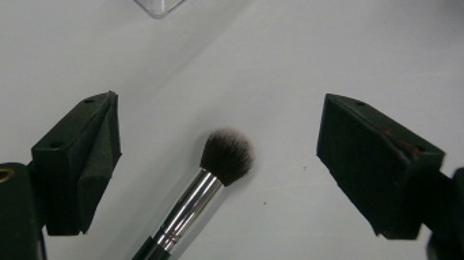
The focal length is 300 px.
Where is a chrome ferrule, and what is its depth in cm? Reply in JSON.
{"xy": [198, 195], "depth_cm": 17.6}
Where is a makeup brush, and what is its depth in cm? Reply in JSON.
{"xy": [227, 161], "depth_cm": 18.1}
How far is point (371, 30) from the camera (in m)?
0.26
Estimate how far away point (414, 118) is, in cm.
22.9
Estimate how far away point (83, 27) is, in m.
0.23
